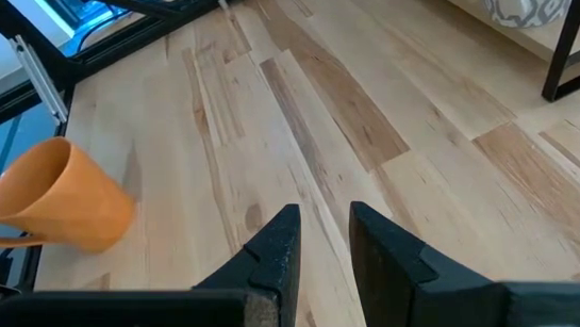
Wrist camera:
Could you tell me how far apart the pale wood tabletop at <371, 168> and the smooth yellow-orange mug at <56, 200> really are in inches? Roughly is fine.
Around 11 inches
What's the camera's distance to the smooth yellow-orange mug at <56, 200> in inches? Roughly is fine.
Around 11 inches
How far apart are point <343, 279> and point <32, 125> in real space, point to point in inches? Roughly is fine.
Around 24 inches
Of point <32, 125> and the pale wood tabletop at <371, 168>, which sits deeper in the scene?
Point <32, 125>
